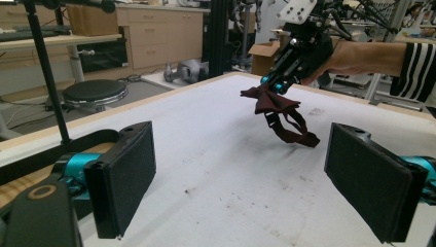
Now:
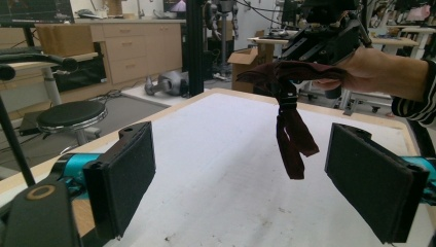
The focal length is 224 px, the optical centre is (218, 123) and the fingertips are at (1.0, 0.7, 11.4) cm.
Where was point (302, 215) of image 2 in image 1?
[324, 185]
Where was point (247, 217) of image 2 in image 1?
[267, 181]
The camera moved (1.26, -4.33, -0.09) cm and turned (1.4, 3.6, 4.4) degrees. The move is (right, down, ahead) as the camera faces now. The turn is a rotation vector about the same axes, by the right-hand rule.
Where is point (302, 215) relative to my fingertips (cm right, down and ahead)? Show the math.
In image 1: (324, 185)
Lens distortion: small
Corrected for the turn = (324, 185) rotated by (-1.4, -3.6, -4.4) degrees = (312, 181)
Parallax in y = 181 - 215 = -34 px
Pixels from centre = 181 - 123 = 58 px
Depth = (focal length · move down - pixels from centre · move ahead) / parallax = (224 · (-4.33) - 58 · (-0.09)) / (-34) = (-969.92 - (-5.22)) / (-34) = -964.7 / (-34) = 28.4 cm
Right of the camera ≈ 10.8 cm
Down from the camera ≈ 11.8 cm
From the fingertips = (right, down, depth) - fingertips = (10.8, 11.8, 28.4) - (1.0, 0.7, 11.4) = (9.8, 11.1, 17.0) cm
Would closing now pinch that exact spot? no
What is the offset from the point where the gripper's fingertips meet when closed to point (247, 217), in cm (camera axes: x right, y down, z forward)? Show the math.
In image 1: (267, 181)
Lens distortion: small
Corrected for the turn = (267, 181) rotated by (-1.4, -3.6, -4.4) degrees = (257, 183)
Parallax in y = 183 - 217 = -34 px
Pixels from centre = 183 - 123 = 60 px
Depth = (focal length · move down - pixels from centre · move ahead) / parallax = (224 · (-4.33) - 60 · (-0.09)) / (-34) = (-969.92 - (-5.4)) / (-34) = -964.52 / (-34) = 28.4 cm
Right of the camera = (x - centre x) · depth / focal length = (247 - 218) · 28.4 / 224 = 3.7 cm
Down from the camera = (y - centre y) · depth / focal length = (217 - 123) · 28.4 / 224 = 11.9 cm
From the fingertips = (right, down, depth) - fingertips = (3.7, 11.9, 28.4) - (1.0, 0.7, 11.4) = (2.7, 11.2, 17.0) cm
Would closing now pinch that exact spot? no
